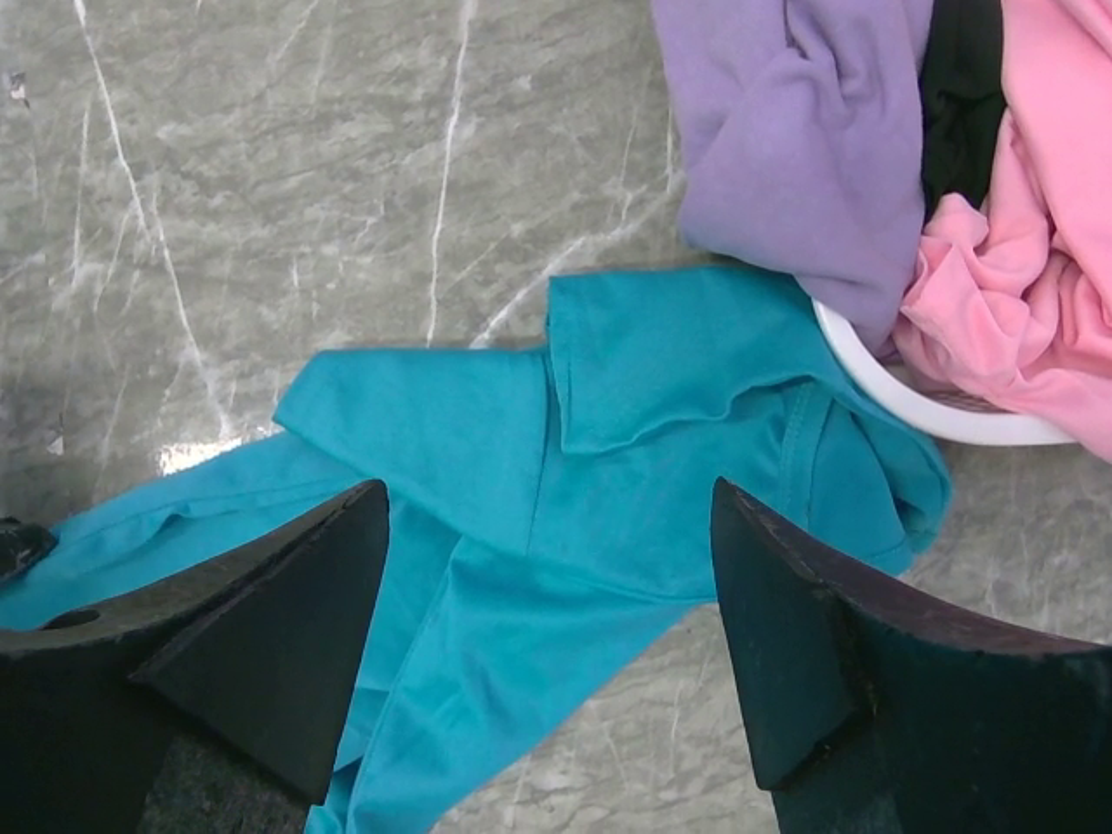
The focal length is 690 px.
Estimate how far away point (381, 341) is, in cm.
35.9
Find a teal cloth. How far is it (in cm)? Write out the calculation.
Position in the image: (549, 473)
Edges: (367, 351), (566, 717)
Size in pixels = √((566 - 367)² + (717 - 351)²) = 417 px
Real size ≈ 20.3 cm
Distance = focal length × real size / size in pixels = 690 × 20.3 / 417 = 33.6 cm
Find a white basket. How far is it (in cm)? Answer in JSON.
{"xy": [959, 417], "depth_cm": 26.1}
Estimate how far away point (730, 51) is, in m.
0.278
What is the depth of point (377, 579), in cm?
14.3
